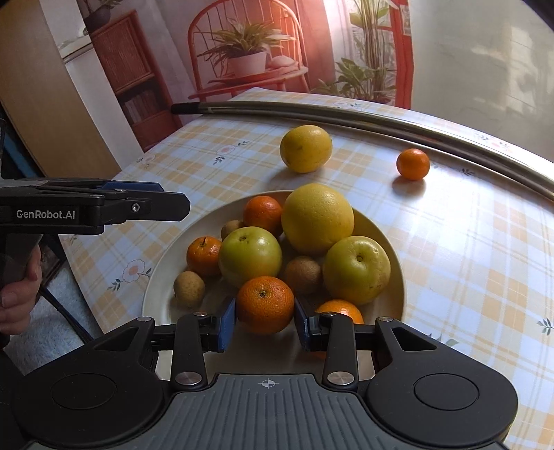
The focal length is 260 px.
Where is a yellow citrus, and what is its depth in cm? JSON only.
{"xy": [306, 148], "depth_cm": 25.9}
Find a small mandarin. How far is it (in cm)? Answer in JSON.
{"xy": [412, 163], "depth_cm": 23.4}
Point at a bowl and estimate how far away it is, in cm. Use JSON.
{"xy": [159, 287], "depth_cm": 20.4}
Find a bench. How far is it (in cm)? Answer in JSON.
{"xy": [485, 249], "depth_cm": 17.5}
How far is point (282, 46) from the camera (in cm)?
74.5
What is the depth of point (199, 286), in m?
0.197
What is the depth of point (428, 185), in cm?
24.2
